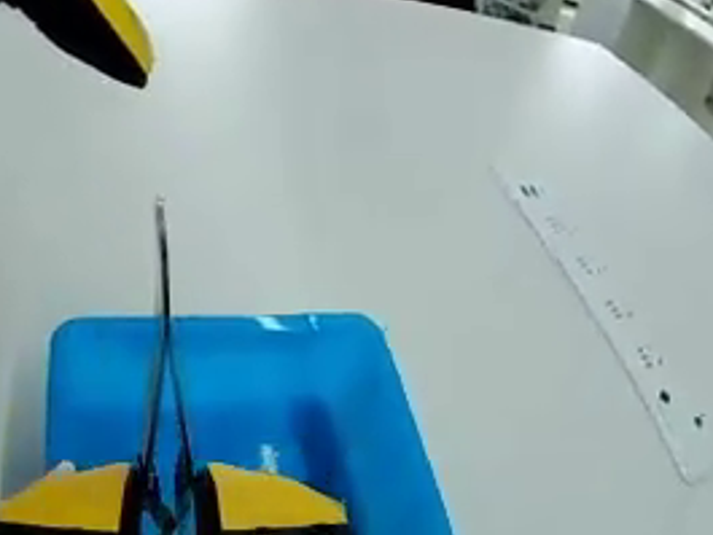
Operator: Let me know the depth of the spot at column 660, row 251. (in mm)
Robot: 456 millimetres
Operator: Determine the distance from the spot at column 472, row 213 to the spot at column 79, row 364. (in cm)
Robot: 29.4 centimetres
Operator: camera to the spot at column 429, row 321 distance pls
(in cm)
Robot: 31.1 centimetres
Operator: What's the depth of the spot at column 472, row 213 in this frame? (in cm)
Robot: 40.1 centimetres
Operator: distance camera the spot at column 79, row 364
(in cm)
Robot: 17.9 centimetres
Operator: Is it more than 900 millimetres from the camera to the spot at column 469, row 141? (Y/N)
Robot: N
